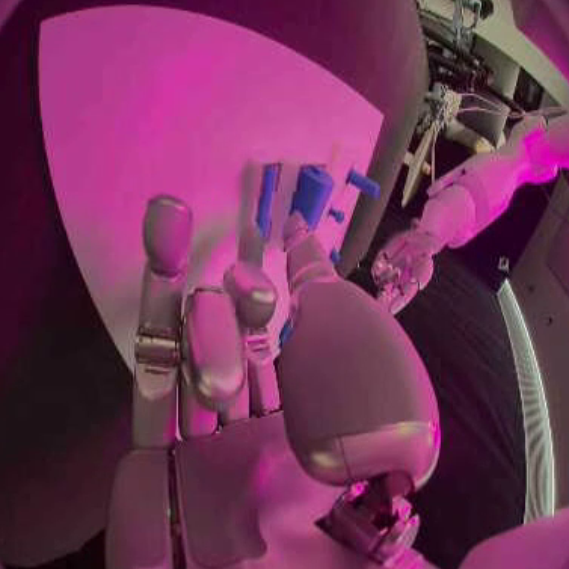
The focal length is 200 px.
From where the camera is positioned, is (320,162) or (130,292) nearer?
(130,292)

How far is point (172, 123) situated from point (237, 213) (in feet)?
0.239

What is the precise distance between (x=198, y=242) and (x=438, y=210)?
0.405 m

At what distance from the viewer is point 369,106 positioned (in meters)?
0.233

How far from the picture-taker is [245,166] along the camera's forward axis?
0.129 m

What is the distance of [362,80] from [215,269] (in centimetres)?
24.9

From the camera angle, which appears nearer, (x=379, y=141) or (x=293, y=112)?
(x=293, y=112)

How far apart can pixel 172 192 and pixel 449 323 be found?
160.2cm

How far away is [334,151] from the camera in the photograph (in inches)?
8.49

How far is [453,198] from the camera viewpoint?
297 mm

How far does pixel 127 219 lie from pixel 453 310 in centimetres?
179.3

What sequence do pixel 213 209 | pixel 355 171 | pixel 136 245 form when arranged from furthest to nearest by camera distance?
1. pixel 355 171
2. pixel 213 209
3. pixel 136 245

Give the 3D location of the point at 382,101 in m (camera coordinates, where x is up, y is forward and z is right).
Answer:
(0.243, 0.264, 0.162)

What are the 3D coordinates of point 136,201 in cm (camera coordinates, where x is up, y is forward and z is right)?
(3.4, 8.1, -7.2)

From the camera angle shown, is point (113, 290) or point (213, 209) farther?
point (213, 209)

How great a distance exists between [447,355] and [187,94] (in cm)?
141.1

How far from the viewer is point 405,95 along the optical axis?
33.6cm

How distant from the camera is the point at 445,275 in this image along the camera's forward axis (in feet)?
4.907

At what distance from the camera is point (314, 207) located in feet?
0.530

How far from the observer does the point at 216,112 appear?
0.094m

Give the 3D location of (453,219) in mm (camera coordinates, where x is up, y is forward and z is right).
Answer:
(102, 299, 319)

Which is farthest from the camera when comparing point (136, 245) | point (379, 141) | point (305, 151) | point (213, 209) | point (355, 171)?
point (379, 141)

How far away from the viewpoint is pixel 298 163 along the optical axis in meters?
0.175
